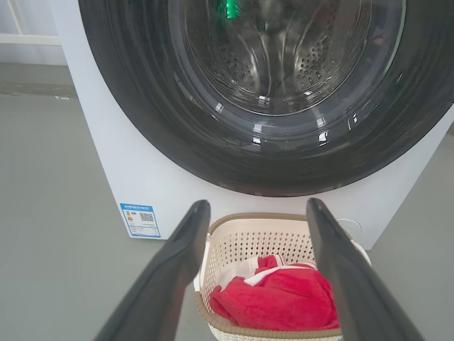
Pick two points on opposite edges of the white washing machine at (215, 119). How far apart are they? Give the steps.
Physical size ≈ 62.8 cm
Edge pixels: (86, 119), (452, 119)
Apparent size = 452 - 86 = 366 px
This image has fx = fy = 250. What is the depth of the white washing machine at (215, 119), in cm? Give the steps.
Depth = focal length × physical size / apparent size = 250 × 62.8 / 366 = 42.9 cm
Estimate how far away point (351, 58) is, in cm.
37.6
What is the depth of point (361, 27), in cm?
34.3
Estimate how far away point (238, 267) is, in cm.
57.6
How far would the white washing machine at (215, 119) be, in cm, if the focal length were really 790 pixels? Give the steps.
Depth = focal length × physical size / apparent size = 790 × 62.8 / 366 = 135.6 cm
